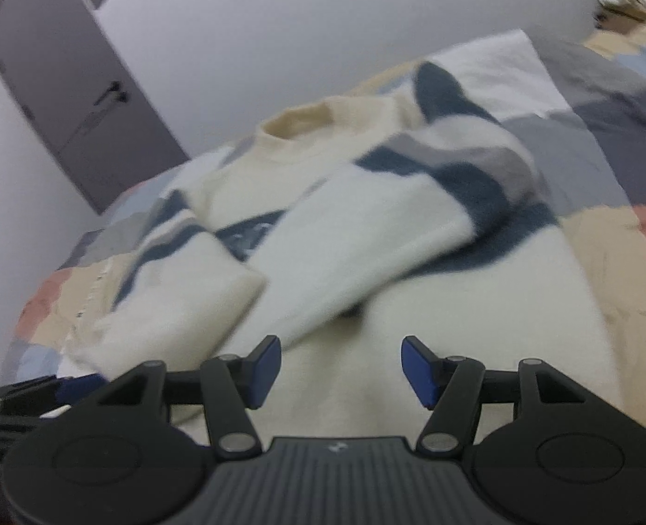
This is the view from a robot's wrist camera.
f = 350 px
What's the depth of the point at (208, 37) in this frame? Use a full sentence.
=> The distance from the camera to the point at (208, 37) comes out to 96.7 centimeters.
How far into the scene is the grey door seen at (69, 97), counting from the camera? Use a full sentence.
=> Relative to the camera, the grey door seen at (69, 97) sits at a depth of 122.8 centimeters.
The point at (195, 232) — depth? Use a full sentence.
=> The range from the camera to the point at (195, 232) is 39.0 centimeters.
